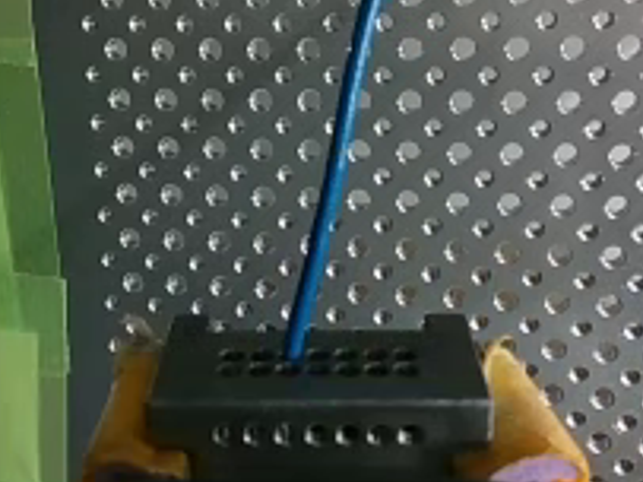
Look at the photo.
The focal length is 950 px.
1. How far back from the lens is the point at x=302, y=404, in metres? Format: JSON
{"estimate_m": 0.115}
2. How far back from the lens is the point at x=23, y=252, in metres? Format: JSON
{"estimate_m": 0.421}
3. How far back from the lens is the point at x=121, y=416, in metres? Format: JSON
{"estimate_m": 0.123}
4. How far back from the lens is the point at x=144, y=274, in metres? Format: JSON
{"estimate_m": 0.414}
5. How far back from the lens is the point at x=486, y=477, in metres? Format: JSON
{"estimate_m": 0.114}
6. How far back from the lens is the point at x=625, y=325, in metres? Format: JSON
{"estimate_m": 0.384}
